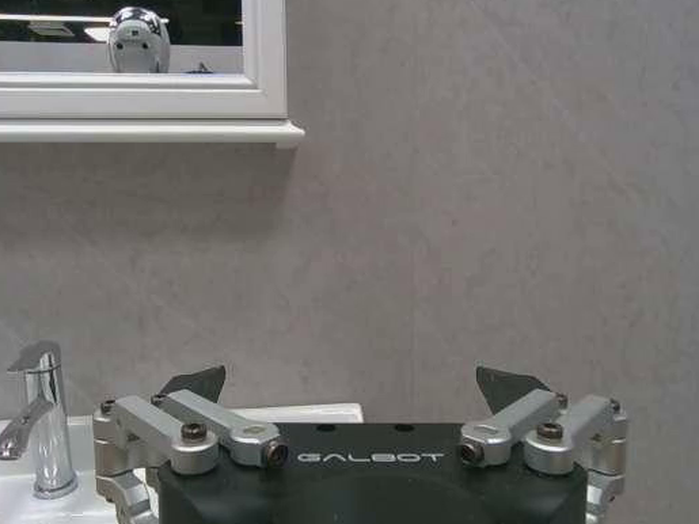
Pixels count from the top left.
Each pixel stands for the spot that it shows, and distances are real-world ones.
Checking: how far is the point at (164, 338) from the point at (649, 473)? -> 0.788 metres
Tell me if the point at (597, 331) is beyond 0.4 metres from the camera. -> yes
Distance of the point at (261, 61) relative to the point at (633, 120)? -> 0.550 metres
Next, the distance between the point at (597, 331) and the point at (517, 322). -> 0.131 metres
